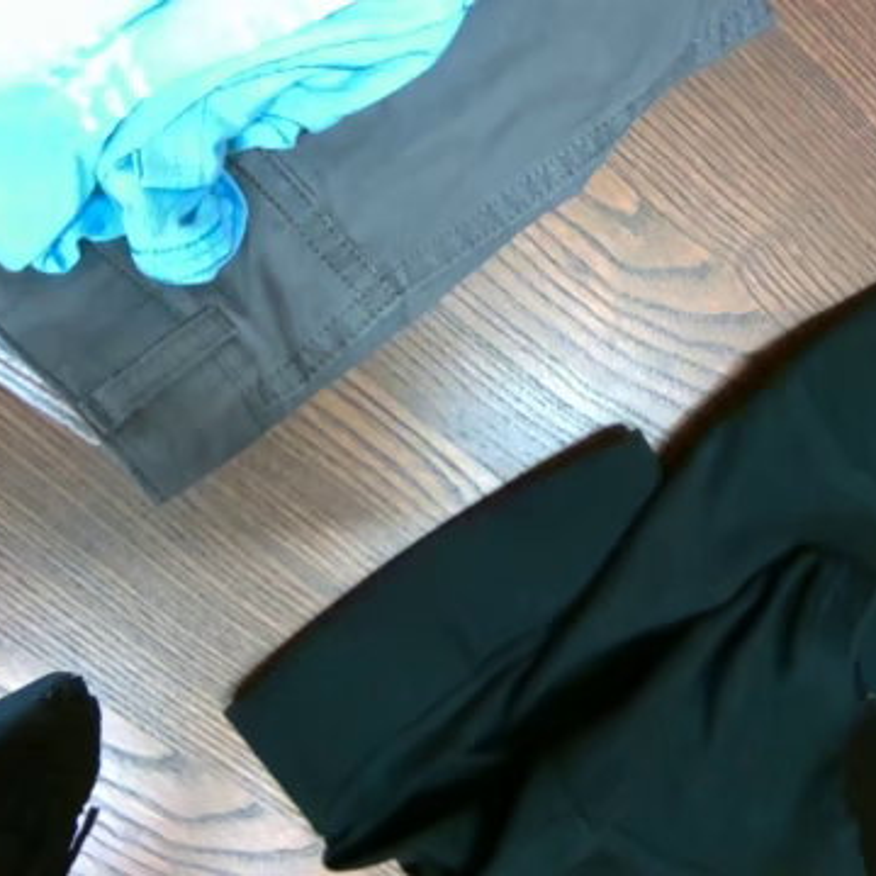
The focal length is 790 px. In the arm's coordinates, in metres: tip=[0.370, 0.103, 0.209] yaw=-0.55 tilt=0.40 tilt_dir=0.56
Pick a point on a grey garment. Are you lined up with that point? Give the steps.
Grey garment: at (402, 193)
Going straight down, the gripper lands at: (373, 471)
Gap right in the picture: about 0.005 m
Gap up in the picture: about 0.092 m
Picture right, in the arm's axes = (cos(yaw), sin(yaw)) = (cos(-0.55), sin(-0.55)) = (0.853, -0.523)
Picture up, in the arm's axes = (-sin(yaw), cos(yaw)) = (0.523, 0.853)
Move = gap right * picture right + gap up * picture up = 0.005 * (0.853, -0.523) + 0.092 * (0.523, 0.853) = (0.052, 0.076) m
Target = tip + move = (0.370, 0.103) + (0.052, 0.076) = (0.422, 0.179) m
Length of the move = sqrt(0.052^2 + 0.076^2) = 0.092 m
Lined up (within 0.02 m)? 0.092 >= 0.02, so no
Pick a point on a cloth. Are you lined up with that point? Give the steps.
Cloth: at (585, 680)
Going straight down, the gripper lands at: (373, 471)
Gap right in the picture: about 0.083 m
Gap up in the picture: about -0.083 m
Picture right, in the arm's axes = (cos(yaw), sin(yaw)) = (cos(-0.55), sin(-0.55)) = (0.853, -0.523)
Picture up, in the arm's axes = (-sin(yaw), cos(yaw)) = (0.523, 0.853)
Move = gap right * picture right + gap up * picture up = 0.083 * (0.853, -0.523) + (-0.083) * (0.523, 0.853) = (0.027, -0.114) m
Target = tip + move = (0.370, 0.103) + (0.027, -0.114) = (0.397, -0.011) m
Length of the move = sqrt(0.027^2 + (-0.114)^2) = 0.117 m
Lined up (within 0.02 m)? 0.117 >= 0.02, so no
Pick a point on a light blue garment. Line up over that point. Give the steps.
Light blue garment: at (45, 118)
Going straight down, the gripper lands at: (373, 471)
Gap right in the picture: about -0.088 m
Gap up in the picture: about 0.103 m
Picture right, in the arm's axes = (cos(yaw), sin(yaw)) = (cos(-0.55), sin(-0.55)) = (0.853, -0.523)
Picture up, in the arm's axes = (-sin(yaw), cos(yaw)) = (0.523, 0.853)
Move = gap right * picture right + gap up * picture up = -0.088 * (0.853, -0.523) + 0.103 * (0.523, 0.853) = (-0.021, 0.134) m
Target = tip + move = (0.370, 0.103) + (-0.021, 0.134) = (0.349, 0.237) m
Length of the move = sqrt((-0.021)^2 + 0.134^2) = 0.136 m
Lined up already (within 0.02 m)? 0.136 >= 0.02, so no
